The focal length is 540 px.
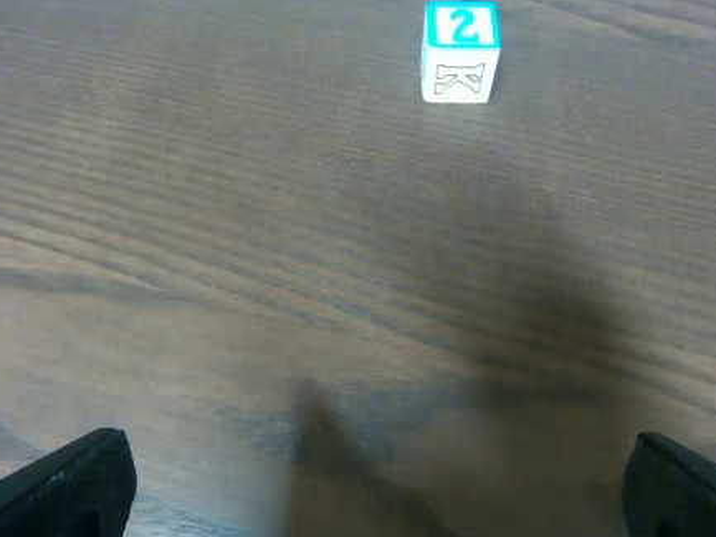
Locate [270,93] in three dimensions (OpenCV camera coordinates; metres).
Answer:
(-0.039, -0.079, 0.243)

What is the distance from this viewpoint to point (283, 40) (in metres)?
0.259

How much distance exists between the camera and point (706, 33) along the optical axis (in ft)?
0.830

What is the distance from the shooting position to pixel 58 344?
0.190m

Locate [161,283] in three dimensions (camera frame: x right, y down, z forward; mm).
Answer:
(-72, 6, 200)

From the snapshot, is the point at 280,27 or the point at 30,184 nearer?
the point at 30,184

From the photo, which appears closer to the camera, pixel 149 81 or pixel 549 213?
pixel 549 213

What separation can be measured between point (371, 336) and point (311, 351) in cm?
2.1

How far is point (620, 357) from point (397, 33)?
0.585 ft

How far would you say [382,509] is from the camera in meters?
0.162

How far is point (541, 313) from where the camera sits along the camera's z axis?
0.189m

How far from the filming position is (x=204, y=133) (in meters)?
0.233

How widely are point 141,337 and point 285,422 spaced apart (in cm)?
6.0

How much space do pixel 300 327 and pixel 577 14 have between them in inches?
8.23

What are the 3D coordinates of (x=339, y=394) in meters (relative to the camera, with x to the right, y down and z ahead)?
(-0.006, 0.042, 0.178)

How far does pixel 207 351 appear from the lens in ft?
0.613

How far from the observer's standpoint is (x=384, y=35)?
10.19 inches

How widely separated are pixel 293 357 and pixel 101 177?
11.4cm

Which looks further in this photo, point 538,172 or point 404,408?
point 538,172

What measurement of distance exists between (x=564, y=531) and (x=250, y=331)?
11.9cm

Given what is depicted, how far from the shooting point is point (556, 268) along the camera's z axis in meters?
0.197

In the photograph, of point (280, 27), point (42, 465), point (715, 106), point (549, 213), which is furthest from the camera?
point (280, 27)

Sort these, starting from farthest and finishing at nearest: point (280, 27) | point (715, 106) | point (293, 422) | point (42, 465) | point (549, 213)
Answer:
point (280, 27), point (715, 106), point (549, 213), point (293, 422), point (42, 465)
